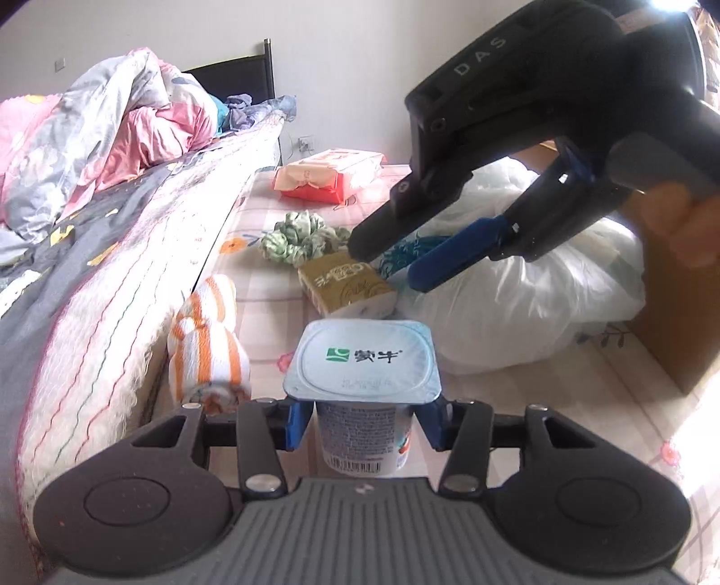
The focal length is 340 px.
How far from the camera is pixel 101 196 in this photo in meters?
0.694

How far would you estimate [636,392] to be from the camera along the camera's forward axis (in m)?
0.193

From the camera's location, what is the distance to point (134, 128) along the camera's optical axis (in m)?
0.732

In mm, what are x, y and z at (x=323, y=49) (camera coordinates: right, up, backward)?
(-234, 1485, -1500)

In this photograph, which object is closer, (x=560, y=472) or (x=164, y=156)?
(x=560, y=472)

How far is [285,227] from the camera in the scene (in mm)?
358

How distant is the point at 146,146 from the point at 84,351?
959 millimetres

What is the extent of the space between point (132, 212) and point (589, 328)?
64.9cm

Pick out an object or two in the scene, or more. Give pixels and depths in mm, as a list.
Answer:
- orange-striped rolled towel (209,342): 175 mm
- green scrunchie (299,236): 350 mm
- red tissue pack (333,180): 477 mm
- knotted white plastic bag (531,293): 201 mm
- yogurt cup (366,392): 112 mm
- bed (113,270): 211 mm

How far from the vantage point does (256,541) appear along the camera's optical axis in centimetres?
4.4

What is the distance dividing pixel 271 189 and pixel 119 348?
1.456ft

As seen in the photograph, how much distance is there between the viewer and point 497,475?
0.161 meters

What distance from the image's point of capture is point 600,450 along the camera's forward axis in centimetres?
6.0

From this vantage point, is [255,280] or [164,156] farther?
[164,156]

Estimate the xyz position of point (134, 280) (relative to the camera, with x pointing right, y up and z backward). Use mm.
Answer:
(-175, 21, -211)

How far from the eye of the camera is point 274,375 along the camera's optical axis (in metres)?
0.227

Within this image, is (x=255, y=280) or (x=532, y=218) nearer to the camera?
(x=532, y=218)

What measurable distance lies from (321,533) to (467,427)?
0.164 feet
